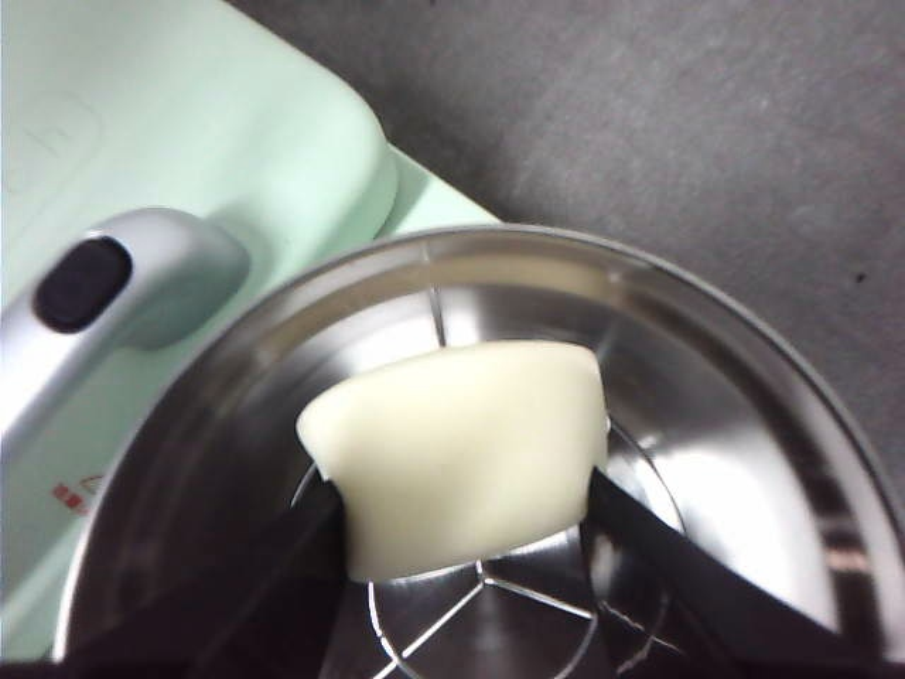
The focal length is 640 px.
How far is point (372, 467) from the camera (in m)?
0.11
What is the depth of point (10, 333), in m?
0.14
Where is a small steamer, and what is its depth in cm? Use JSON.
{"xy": [736, 426], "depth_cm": 12.4}
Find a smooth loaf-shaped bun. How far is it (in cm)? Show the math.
Location: (453, 446)
Opposite edges: (338, 490), (607, 413)
Apparent span = √((607 - 338)² + (490 - 413)²) = 280 px
Physical span ≈ 5.1 cm
Depth = focal length · physical span / apparent span = 640 · 5.1 / 280 = 11.7 cm
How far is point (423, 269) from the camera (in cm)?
13.2
